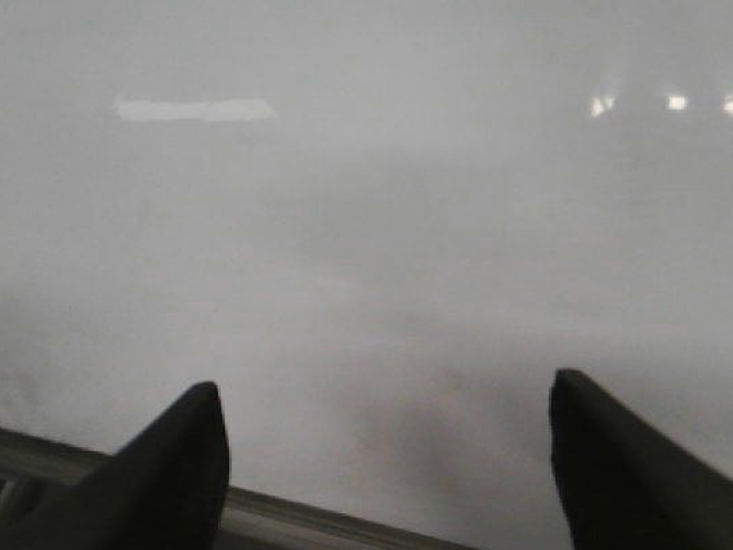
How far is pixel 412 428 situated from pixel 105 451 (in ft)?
0.450

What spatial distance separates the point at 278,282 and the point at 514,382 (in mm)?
81

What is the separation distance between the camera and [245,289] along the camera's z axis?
0.223m

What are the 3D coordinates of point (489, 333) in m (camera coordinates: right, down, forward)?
(0.036, 0.017, 0.192)

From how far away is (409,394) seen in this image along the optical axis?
212 millimetres

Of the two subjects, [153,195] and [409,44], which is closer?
[409,44]

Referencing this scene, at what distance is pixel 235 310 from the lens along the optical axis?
9.00 inches

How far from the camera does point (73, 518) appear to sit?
0.249 feet

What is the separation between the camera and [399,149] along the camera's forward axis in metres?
0.185

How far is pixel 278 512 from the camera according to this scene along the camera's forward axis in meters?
0.247

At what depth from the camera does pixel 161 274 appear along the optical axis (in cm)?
23.7

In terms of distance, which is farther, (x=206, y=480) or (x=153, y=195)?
(x=153, y=195)

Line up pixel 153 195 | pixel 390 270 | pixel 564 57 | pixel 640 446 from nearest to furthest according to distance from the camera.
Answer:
1. pixel 640 446
2. pixel 564 57
3. pixel 390 270
4. pixel 153 195

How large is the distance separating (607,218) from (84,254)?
0.604 ft

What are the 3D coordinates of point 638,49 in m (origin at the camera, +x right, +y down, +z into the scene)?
(0.066, -0.055, 0.158)

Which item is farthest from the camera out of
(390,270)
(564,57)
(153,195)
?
(153,195)

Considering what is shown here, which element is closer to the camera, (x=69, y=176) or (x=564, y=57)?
(x=564, y=57)

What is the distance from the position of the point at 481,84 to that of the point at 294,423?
13.1 cm

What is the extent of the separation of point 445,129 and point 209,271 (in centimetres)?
9.7

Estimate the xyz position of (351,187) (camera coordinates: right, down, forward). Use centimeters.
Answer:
(-0.4, -2.6, 19.4)

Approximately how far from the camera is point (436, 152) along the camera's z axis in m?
0.180

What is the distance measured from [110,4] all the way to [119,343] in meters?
0.121

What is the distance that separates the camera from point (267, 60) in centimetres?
19.4
